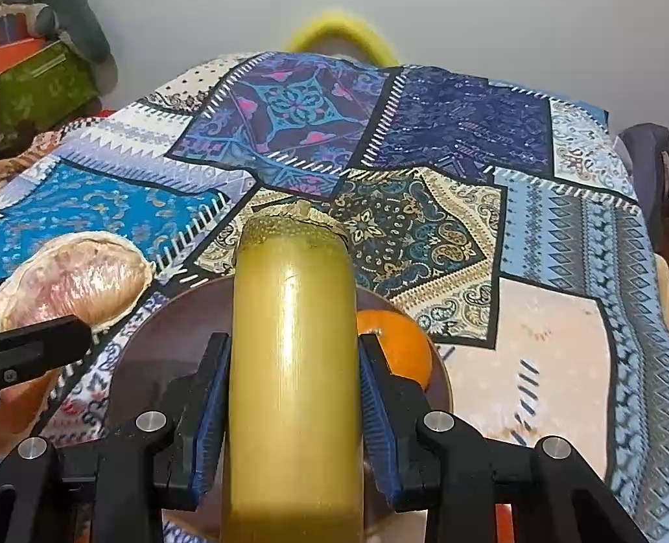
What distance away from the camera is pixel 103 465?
0.197 feet

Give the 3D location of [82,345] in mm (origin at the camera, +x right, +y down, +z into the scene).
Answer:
(-92, 29, 126)

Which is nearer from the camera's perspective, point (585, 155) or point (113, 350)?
point (113, 350)

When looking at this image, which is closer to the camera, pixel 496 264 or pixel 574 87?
pixel 496 264

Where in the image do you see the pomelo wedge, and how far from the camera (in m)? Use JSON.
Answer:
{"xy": [74, 283], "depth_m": 0.131}

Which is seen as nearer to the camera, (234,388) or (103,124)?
(234,388)

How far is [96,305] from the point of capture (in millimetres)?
133

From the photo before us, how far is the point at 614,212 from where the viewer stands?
33.0cm

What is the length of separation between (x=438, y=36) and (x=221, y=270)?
108.8 centimetres

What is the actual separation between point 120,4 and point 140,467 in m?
1.584

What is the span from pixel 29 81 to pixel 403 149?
1.344 m

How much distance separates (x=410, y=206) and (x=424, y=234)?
34 millimetres

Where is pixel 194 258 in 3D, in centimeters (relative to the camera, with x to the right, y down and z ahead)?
(-11.3, -1.0, 31.1)

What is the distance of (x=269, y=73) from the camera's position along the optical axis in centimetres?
47.7

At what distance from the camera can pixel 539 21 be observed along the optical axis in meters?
0.911

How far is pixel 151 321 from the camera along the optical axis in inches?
9.40

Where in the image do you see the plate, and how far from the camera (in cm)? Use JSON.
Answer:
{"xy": [159, 358], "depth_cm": 22.4}

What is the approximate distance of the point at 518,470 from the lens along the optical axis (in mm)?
71

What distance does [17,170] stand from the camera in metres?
0.675
